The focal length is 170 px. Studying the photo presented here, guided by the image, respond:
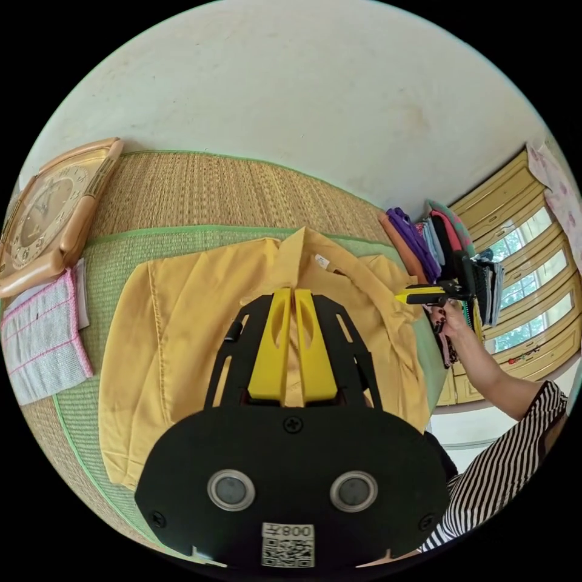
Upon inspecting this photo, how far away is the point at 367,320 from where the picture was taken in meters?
0.398

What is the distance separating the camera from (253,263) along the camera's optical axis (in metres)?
0.293

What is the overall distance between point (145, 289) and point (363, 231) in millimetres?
668

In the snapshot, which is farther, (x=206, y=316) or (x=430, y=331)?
(x=430, y=331)

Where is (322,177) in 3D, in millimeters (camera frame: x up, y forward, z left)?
(470, 579, -121)

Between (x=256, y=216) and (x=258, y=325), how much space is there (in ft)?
1.072

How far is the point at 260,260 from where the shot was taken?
0.302 metres

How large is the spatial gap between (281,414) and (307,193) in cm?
57.6

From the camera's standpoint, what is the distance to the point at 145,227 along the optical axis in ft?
0.711

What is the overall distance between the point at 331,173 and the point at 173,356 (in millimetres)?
747

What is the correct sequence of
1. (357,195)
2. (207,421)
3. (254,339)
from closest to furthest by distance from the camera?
(207,421), (254,339), (357,195)

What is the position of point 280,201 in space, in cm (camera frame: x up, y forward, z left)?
(24.9, 40.9, 3.0)

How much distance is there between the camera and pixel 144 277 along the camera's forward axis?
7.31 inches

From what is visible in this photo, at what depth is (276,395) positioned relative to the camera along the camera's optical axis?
6.1 cm

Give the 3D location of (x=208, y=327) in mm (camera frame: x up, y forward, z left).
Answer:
(-41, 210, 112)

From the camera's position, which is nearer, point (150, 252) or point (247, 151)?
point (150, 252)

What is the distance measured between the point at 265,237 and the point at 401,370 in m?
0.488

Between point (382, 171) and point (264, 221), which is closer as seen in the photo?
point (264, 221)

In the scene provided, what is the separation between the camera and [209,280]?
0.244 meters

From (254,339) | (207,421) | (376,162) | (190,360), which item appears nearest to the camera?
(207,421)

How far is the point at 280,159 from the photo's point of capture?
0.456m

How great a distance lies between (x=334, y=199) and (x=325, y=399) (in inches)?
26.32

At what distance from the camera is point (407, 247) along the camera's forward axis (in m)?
0.669
